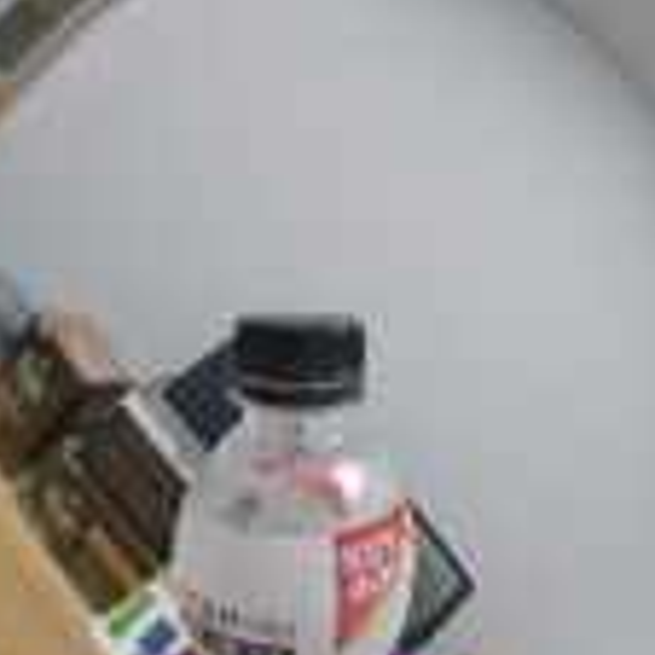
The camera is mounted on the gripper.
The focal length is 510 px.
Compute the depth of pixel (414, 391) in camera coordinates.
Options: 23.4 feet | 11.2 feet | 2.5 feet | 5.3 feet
5.3 feet
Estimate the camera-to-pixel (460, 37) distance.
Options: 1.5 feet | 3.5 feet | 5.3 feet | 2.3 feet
5.3 feet
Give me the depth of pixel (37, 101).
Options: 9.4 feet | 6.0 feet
6.0 feet
